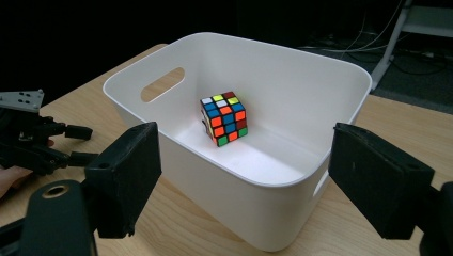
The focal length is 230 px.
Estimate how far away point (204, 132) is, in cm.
40.0
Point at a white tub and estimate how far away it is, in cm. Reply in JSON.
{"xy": [342, 68], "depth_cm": 25.3}
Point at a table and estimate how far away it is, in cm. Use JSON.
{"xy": [394, 114], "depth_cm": 38.6}
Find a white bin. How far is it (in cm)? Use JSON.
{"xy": [298, 68], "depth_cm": 29.1}
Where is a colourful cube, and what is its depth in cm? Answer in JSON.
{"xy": [224, 117], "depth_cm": 34.2}
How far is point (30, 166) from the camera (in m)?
0.315
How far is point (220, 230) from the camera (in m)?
0.280
